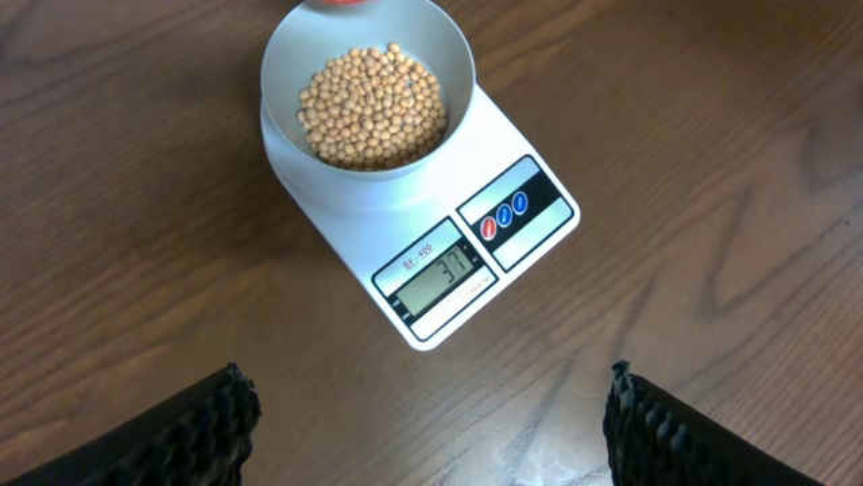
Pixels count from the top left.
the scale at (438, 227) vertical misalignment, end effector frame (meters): down: 0.05
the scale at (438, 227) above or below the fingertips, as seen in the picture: above
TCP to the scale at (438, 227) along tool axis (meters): 0.20
